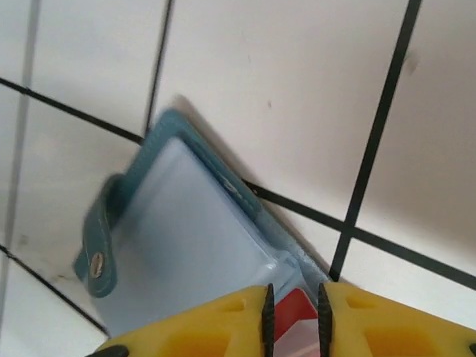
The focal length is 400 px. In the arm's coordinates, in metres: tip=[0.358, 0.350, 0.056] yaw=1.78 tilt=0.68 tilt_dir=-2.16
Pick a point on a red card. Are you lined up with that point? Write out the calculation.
Red card: pixel (290, 317)
Where the gripper would land, going straight down: (358, 263)
Gap right in the image ≈ -0.021 m
Gap up in the image ≈ -0.019 m
Image right, in the arm's axes = (cos(yaw), sin(yaw)) = (cos(1.78), sin(1.78)) = (-0.208, 0.978)
Image up, in the arm's axes = (-sin(yaw), cos(yaw)) = (-0.978, -0.208)
Move = gap right * image right + gap up * image up = -0.021 * (-0.208, 0.978) + (-0.019) * (-0.978, -0.208) = (0.023, -0.017) m
Target = tip + move = (0.358, 0.350) + (0.023, -0.017) = (0.381, 0.333) m
Length of the move = sqrt(0.023^2 + (-0.017)^2) = 0.029 m
Lined up (within 0.02 m)? 0.029 >= 0.02, so no
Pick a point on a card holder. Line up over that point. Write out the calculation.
Card holder: pixel (183, 235)
Where the gripper would land, going straight down: (358, 263)
Gap right in the image ≈ -0.075 m
Gap up in the image ≈ 0.004 m
Image right, in the arm's axes = (cos(yaw), sin(yaw)) = (cos(1.78), sin(1.78)) = (-0.208, 0.978)
Image up, in the arm's axes = (-sin(yaw), cos(yaw)) = (-0.978, -0.208)
Move = gap right * image right + gap up * image up = -0.075 * (-0.208, 0.978) + 0.004 * (-0.978, -0.208) = (0.012, -0.074) m
Target = tip + move = (0.358, 0.350) + (0.012, -0.074) = (0.370, 0.276) m
Length of the move = sqrt(0.012^2 + (-0.074)^2) = 0.075 m
Lined up before moving (within 0.02 m)? 0.075 >= 0.02, so no
